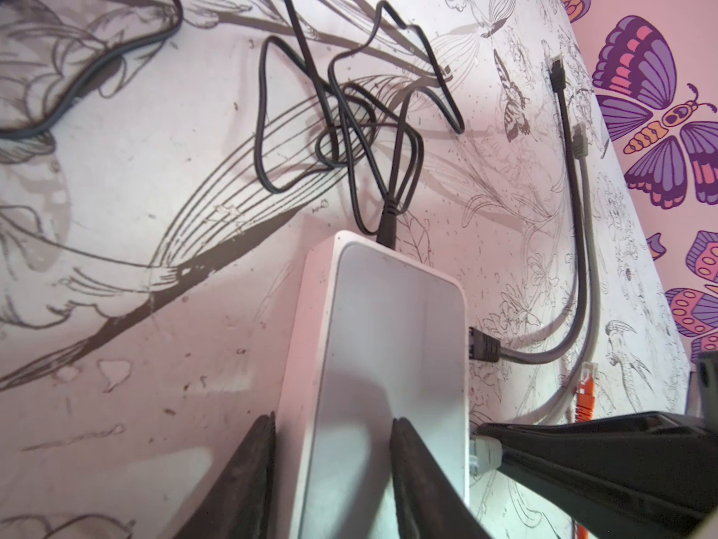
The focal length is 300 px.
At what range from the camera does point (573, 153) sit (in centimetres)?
36.8

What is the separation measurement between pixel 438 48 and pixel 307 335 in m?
0.223

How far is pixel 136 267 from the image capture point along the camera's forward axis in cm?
8.2

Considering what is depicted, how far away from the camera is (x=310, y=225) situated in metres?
0.122

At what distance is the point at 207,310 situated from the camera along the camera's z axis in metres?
0.092

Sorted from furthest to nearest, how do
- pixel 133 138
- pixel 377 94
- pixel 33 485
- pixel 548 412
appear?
pixel 548 412 → pixel 377 94 → pixel 133 138 → pixel 33 485

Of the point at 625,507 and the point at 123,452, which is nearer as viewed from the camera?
the point at 123,452

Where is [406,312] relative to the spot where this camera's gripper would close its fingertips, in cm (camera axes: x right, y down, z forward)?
(2.6, -3.5, 1.6)

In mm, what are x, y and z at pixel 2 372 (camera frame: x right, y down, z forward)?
(-81, 22, 62)

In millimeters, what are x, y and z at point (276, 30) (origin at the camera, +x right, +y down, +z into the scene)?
(-37, -99, 129)

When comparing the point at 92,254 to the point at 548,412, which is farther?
the point at 548,412

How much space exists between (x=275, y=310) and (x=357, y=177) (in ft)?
0.240

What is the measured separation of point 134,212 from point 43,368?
0.140ft

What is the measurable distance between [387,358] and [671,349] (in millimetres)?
587

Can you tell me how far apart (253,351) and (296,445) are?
0.104ft

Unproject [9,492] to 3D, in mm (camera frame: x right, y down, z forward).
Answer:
(-76, 46, 60)

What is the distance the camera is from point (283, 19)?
0.438 feet

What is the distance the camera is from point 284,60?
0.425 feet

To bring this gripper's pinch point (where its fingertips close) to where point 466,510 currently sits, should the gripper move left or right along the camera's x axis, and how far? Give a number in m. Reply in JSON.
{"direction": "right", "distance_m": 0.031}

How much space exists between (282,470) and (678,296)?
73.6 cm

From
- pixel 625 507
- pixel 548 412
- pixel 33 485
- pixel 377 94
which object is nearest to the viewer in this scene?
pixel 33 485

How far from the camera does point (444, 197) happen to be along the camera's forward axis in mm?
188

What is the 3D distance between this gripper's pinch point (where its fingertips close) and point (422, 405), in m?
0.033

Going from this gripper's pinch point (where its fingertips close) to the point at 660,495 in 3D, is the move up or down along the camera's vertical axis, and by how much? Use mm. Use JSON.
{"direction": "down", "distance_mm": 19}

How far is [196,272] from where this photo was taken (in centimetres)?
9.2

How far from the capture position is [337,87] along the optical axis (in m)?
0.146

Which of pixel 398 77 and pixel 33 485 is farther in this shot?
pixel 398 77
